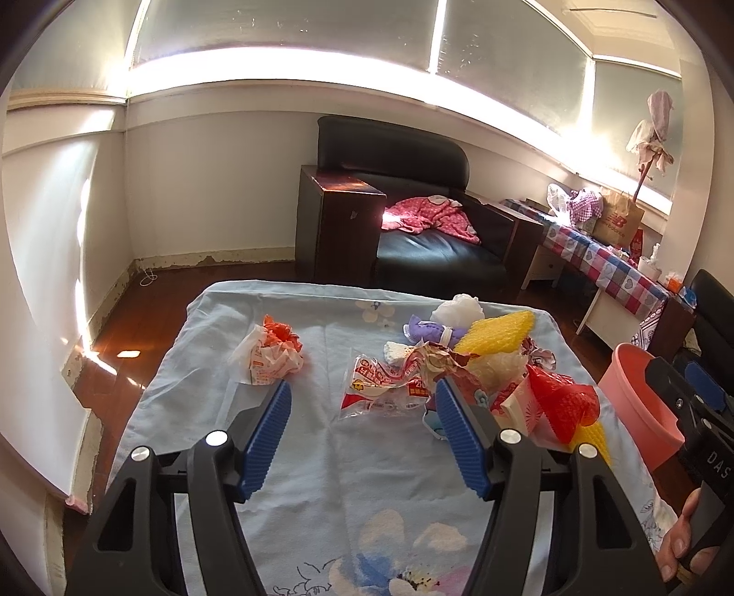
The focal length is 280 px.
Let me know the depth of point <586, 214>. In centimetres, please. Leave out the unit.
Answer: 126.6
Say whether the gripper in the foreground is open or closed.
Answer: The gripper is open.
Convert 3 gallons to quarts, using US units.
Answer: 12 quarts
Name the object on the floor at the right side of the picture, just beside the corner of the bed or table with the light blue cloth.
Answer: It is a pink plastic bucket or bin.
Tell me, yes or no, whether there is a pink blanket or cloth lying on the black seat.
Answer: Yes, a pink cloth is lying on the black seat.
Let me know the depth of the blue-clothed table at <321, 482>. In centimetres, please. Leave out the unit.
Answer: 17.1
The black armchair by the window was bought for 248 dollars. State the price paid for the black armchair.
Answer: The black armchair cost 248 dollars.
